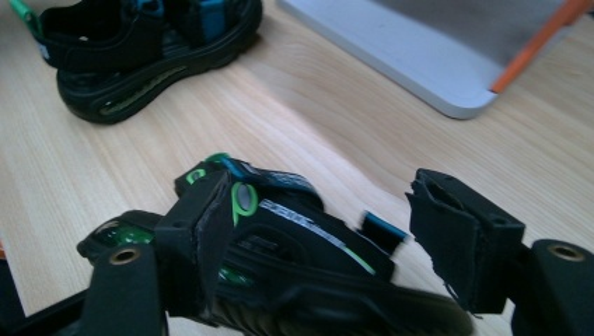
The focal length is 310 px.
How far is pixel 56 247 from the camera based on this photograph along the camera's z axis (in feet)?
0.69

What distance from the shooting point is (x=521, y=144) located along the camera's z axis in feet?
0.72

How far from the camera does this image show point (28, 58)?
312 millimetres

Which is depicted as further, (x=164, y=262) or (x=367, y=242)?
(x=367, y=242)

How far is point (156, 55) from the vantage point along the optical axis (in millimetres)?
246

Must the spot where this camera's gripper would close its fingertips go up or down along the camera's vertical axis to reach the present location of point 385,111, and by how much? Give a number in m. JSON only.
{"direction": "up", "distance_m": 0.052}

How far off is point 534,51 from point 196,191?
0.24m

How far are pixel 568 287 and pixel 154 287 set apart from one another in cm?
7.3

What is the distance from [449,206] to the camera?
81mm

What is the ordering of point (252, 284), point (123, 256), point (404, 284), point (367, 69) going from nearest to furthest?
point (123, 256) < point (252, 284) < point (404, 284) < point (367, 69)

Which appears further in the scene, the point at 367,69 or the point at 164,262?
the point at 367,69

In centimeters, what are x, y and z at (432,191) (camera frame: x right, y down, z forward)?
(4.0, 0.7, 9.0)

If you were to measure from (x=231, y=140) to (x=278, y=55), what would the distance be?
0.10 metres

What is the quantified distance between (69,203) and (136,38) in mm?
134

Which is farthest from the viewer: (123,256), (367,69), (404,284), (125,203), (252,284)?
(367,69)

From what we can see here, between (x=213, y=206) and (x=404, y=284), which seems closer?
(x=213, y=206)

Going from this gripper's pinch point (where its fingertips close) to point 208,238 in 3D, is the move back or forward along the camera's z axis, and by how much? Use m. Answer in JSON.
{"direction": "back", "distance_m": 0.039}

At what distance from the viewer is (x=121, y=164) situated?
0.24 meters

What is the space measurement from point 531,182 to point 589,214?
0.116 ft

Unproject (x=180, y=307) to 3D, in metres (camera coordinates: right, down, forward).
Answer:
(-0.027, 0.032, 0.070)

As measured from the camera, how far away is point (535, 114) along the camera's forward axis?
0.762ft

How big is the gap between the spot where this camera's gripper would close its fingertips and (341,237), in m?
0.03

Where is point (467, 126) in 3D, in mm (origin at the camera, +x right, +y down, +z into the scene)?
(131, -31, 232)

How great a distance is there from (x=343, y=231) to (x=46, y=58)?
0.23 m

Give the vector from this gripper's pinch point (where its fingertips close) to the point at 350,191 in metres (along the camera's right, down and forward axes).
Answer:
(0.029, 0.010, 0.102)

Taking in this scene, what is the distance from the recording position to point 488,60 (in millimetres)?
246

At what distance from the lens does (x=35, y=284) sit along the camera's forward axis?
0.20m
